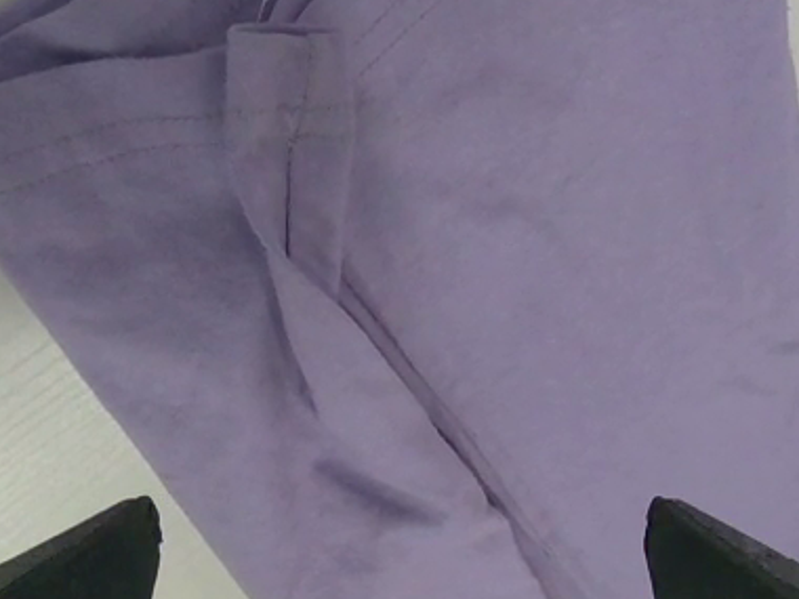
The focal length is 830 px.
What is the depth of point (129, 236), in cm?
17.5
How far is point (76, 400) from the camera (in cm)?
19.3
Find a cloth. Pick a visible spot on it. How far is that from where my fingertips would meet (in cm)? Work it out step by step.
Where the fingertips would meet: pixel (400, 518), depth ~ 14.9 cm
Cloth: pixel (411, 215), depth ~ 20.7 cm
Forward = object depth - fingertip depth = 20.7 - 14.9 = 5.8 cm
Right of the fingertips ~ 0.2 cm
Down from the fingertips ~ -6.9 cm
Straight-line distance = sqrt(forward**2 + right**2 + down**2) = sqrt(5.8**2 + 0.2**2 + (-6.9)**2) = 9.0 cm
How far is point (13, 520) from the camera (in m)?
0.200
